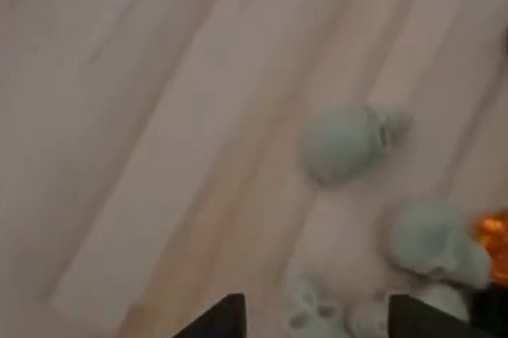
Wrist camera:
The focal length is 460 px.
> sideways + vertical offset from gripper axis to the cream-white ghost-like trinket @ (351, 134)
right: 0.8cm, then up: 3.8cm
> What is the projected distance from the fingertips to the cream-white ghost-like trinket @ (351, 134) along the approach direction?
~3.9cm
